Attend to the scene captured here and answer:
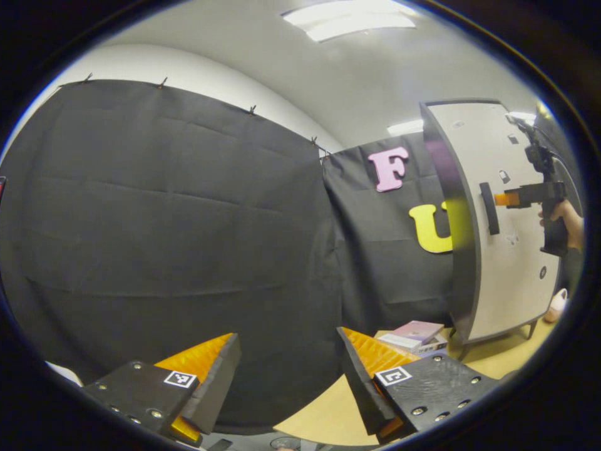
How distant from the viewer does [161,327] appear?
413 mm

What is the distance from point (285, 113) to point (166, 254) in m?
2.061

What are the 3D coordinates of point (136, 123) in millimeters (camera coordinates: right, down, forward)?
(-574, -426, 444)

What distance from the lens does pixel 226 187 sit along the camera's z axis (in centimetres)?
72.7

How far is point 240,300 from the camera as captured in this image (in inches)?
25.81

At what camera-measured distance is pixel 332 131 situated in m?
2.814

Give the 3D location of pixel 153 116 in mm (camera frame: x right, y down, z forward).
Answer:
(-546, -485, 499)

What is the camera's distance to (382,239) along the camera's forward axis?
107.9 cm

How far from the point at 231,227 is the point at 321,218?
25.21 inches

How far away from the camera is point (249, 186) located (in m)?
0.824

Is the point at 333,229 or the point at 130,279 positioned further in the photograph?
the point at 333,229

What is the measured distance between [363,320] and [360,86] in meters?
2.648

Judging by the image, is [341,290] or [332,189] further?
[332,189]

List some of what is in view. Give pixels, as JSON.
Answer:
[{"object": "light wooden table", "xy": [501, 360]}, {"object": "handle", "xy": [488, 208]}]

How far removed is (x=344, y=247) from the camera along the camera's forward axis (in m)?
1.185

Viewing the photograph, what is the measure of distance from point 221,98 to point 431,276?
1.939 metres

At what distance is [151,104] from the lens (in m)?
0.487
